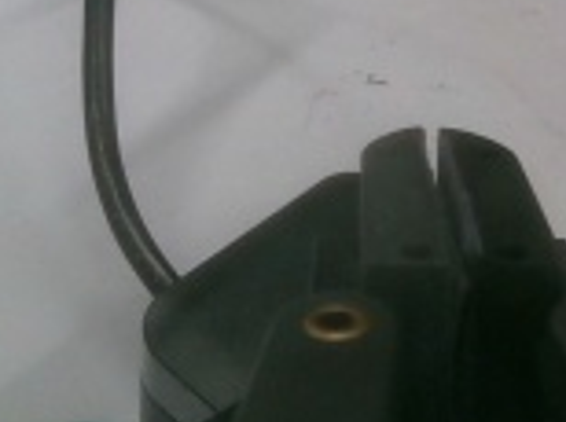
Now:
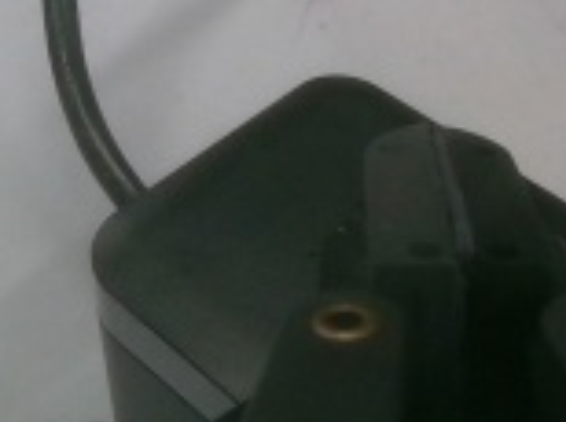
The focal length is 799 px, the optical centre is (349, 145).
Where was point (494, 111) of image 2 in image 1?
hidden
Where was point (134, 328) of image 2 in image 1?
[181, 396]
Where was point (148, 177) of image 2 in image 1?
[177, 262]
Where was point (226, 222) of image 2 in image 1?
[260, 303]
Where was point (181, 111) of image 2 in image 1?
[198, 196]
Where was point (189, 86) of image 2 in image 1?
[205, 171]
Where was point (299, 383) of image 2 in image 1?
on the gripper
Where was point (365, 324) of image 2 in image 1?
on the gripper
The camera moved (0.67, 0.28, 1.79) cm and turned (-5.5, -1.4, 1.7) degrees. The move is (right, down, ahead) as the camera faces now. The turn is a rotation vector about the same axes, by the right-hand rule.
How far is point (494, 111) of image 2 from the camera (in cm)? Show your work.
Same point in image 1: hidden, so can't triangulate
Depth ≈ 22.7 cm
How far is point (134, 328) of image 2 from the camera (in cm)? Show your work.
Same point in image 1: (181, 396)
Lens distortion: small
With the camera's turn undone = (181, 396) rotated by (5.5, 1.4, -1.7) degrees = (211, 317)
Shift in x = 211 - 134 = 77 px
Pixels from centre = 211 - 349 = -138 px
Depth = (focal length * move right - pixels from centre * move ahead) / shift = (799 * 0.67 - (-138) * 1.79) / 77 = (535.33 - (-247.02)) / 77 = 782.35 / 77 = 10.2 cm
